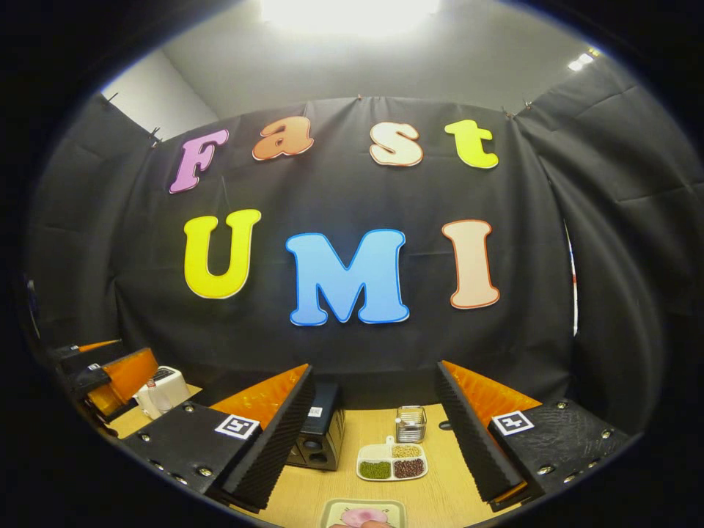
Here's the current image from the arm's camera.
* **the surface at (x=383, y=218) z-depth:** 26.5 in
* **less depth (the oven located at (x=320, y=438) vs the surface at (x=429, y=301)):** The oven located at (x=320, y=438)
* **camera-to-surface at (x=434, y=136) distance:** 27.7 in
